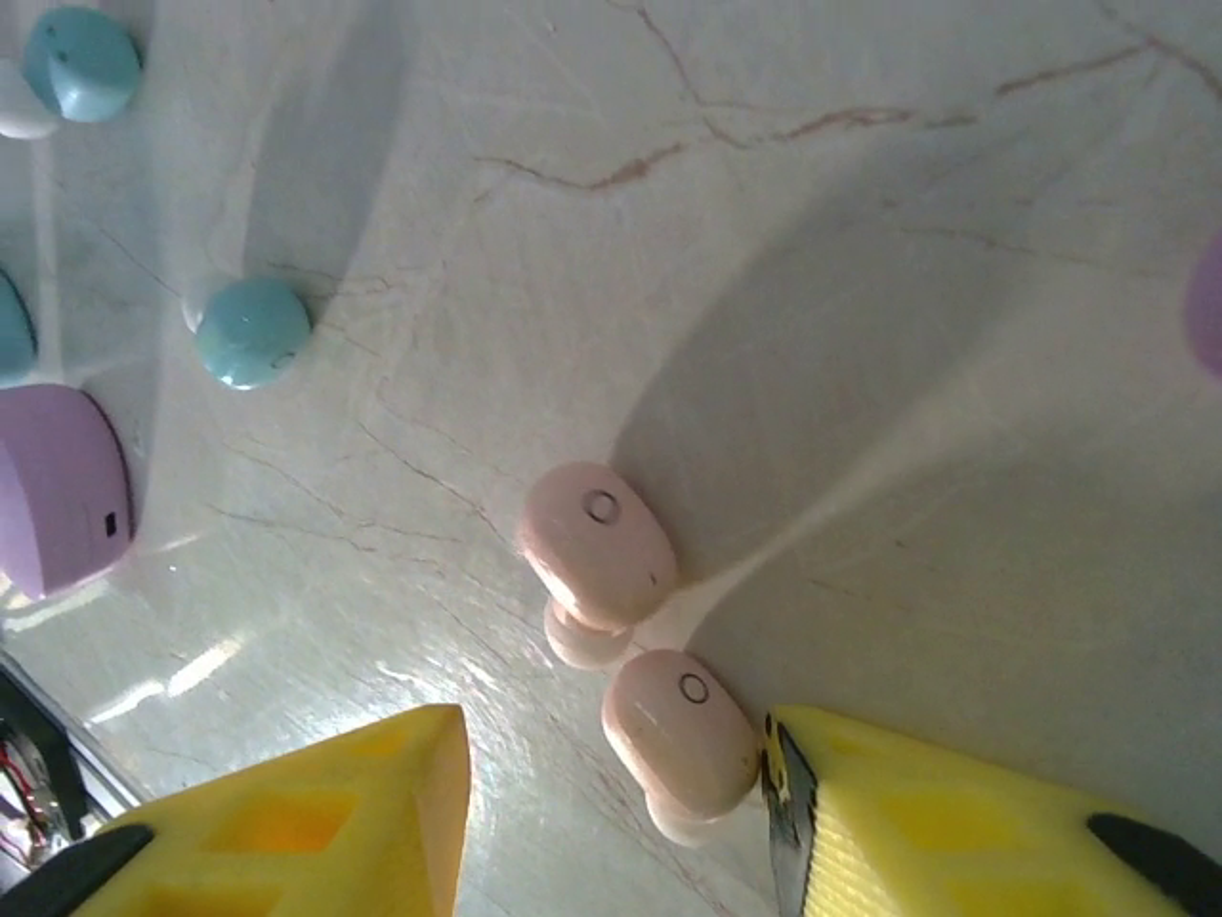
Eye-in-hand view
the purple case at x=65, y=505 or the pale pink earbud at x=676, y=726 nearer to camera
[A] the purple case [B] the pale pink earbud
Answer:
[B]
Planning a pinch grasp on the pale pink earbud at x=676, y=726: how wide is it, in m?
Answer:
0.016 m.
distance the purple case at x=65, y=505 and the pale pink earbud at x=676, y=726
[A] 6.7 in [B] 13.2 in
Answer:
[A]
